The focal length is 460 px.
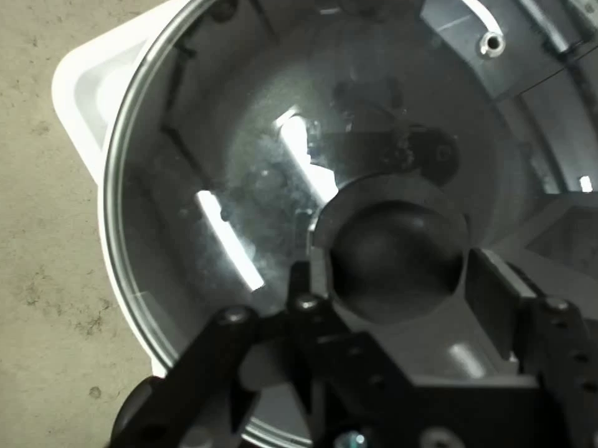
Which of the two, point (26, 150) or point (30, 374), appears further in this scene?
point (30, 374)

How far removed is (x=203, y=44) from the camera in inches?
8.12

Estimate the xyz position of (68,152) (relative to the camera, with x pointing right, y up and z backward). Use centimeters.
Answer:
(-59.0, 18.3, -119.5)

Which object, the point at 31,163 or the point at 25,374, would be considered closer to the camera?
the point at 31,163

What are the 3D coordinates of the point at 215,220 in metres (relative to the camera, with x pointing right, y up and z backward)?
(-0.040, 0.002, -0.225)

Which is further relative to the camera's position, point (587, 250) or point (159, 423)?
point (587, 250)

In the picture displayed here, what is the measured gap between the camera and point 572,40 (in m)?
0.191

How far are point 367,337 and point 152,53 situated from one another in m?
0.167

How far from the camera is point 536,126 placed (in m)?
0.205

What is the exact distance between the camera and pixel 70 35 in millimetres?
1119

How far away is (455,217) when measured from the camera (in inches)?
6.71

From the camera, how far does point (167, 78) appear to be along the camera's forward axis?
0.693ft

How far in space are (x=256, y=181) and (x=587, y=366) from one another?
0.522 feet

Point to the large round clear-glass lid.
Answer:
[377,149]

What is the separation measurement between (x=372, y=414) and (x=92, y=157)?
0.984 ft

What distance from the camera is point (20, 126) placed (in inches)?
46.69

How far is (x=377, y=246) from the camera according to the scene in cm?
16.2

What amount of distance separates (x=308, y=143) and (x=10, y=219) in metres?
1.306
